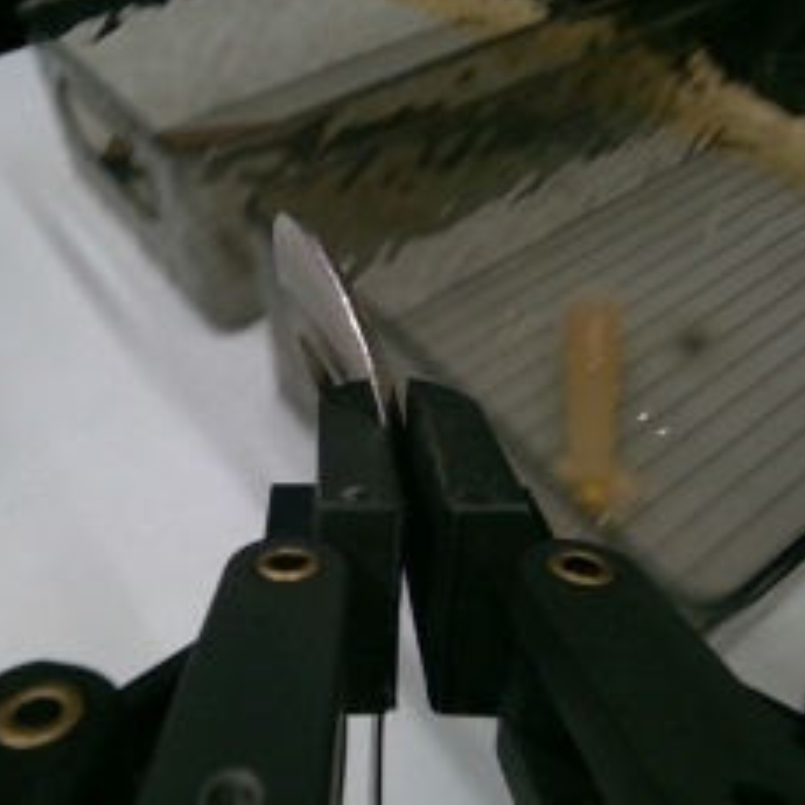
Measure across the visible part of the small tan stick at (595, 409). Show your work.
True size ≈ 1.7 cm
Edge pixels: (565, 409), (621, 409)
Size in the image = 621 - 565 = 56 px
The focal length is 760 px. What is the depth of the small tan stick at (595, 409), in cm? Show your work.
Depth = focal length · true size / size in the image = 760 · 1.7 / 56 = 23.1 cm
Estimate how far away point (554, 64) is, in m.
0.260
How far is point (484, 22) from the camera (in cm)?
44.0
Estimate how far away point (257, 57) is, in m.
0.392
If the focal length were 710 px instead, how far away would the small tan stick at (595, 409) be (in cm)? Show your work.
Depth = focal length · true size / size in the image = 710 · 1.7 / 56 = 21.6 cm
